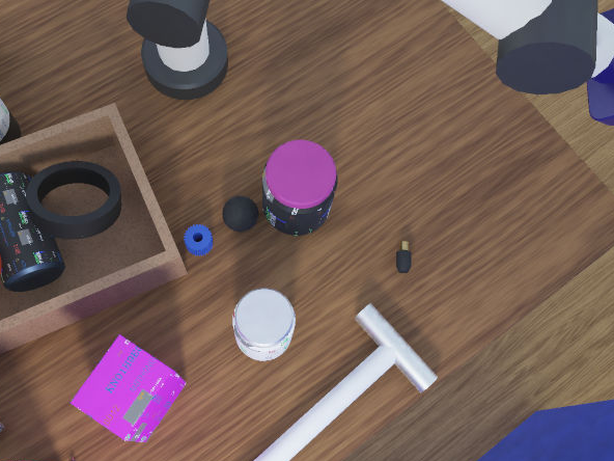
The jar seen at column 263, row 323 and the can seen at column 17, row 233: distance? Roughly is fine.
Approximately 29 cm

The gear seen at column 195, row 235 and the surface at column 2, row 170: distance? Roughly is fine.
Approximately 23 cm

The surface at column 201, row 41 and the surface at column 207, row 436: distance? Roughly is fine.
Approximately 45 cm

